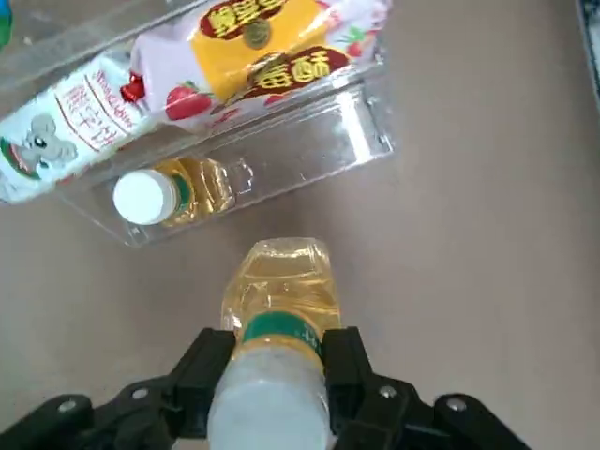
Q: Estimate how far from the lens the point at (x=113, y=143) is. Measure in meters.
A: 0.261
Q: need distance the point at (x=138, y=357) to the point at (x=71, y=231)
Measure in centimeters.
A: 18.0
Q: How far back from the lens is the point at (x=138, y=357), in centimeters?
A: 46.7
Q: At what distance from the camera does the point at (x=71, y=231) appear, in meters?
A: 0.440
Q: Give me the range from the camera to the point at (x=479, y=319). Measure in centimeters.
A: 42.9
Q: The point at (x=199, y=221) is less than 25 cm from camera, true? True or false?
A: false
